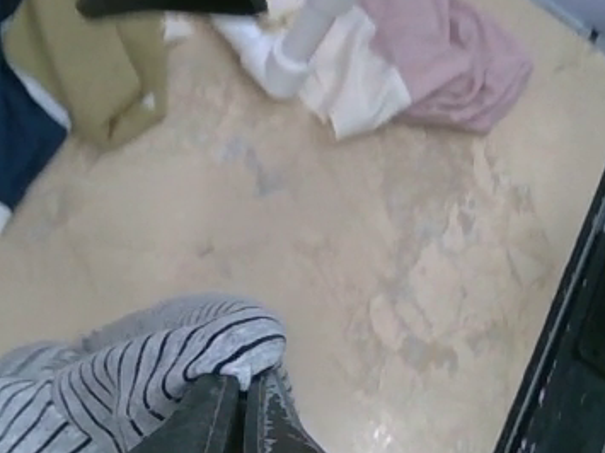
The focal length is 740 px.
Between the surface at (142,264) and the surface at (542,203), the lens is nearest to the surface at (142,264).
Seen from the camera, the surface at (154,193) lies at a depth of 52.9 cm.
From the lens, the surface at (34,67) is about 52.5 cm away.
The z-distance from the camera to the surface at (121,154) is 53.3 cm.
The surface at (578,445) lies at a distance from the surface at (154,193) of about 36.9 cm.
